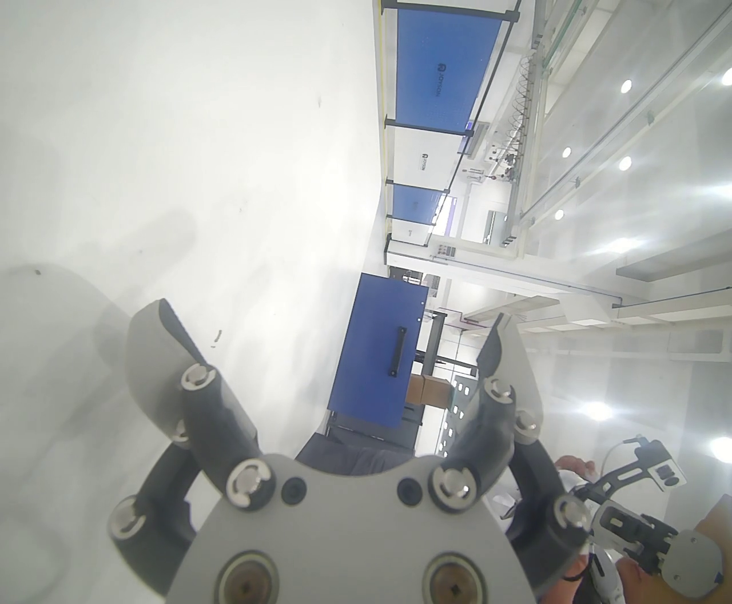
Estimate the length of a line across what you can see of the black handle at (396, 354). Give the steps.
True span ≈ 14.0 cm
Endpoints: (392, 376), (403, 327)
Apparent span = √((403 − 392)² + (376 − 327)²) = 50 px
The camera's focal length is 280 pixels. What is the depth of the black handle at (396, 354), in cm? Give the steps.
Distance = focal length × true span / apparent span = 280 × 14.0 / 50 = 78.4 cm
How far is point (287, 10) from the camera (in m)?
0.154
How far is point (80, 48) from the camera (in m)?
0.066
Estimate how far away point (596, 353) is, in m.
5.379
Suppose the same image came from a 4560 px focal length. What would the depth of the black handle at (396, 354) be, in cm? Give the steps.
Distance = focal length × true span / apparent span = 4560 × 14.0 / 50 = 1276.8 cm
